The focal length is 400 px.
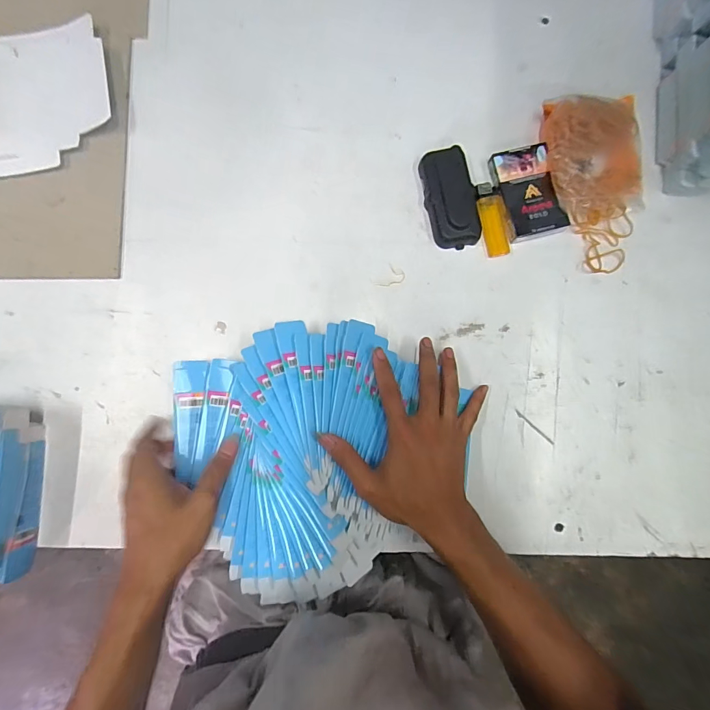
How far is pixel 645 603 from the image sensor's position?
104.3cm

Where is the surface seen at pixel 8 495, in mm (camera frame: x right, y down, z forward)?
(-321, 130, 370)

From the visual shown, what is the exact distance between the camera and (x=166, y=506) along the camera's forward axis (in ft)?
1.067

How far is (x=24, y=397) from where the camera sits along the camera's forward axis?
1.376 feet

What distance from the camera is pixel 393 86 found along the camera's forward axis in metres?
0.456

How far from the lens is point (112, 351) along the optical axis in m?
0.424

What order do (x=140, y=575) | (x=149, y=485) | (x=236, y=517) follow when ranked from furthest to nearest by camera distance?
(x=236, y=517), (x=149, y=485), (x=140, y=575)

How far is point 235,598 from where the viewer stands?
0.407 meters

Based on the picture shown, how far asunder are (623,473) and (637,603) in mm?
955

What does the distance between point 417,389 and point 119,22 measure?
0.530m

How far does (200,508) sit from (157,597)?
6.6 cm

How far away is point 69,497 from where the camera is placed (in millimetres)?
414

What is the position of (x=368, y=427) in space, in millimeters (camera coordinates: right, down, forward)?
(14, 70, 387)

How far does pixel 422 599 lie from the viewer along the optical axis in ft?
1.378

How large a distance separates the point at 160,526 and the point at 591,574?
44.93 inches

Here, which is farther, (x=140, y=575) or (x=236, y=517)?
(x=236, y=517)

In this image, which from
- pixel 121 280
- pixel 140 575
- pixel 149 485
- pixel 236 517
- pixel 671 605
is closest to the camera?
pixel 140 575

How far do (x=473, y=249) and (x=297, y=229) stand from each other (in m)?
0.195

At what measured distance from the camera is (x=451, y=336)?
42.9 cm

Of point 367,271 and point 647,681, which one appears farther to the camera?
point 647,681

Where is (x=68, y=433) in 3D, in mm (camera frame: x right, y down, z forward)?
(-304, 83, 422)

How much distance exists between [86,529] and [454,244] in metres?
0.490

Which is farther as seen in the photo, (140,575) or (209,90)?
(209,90)
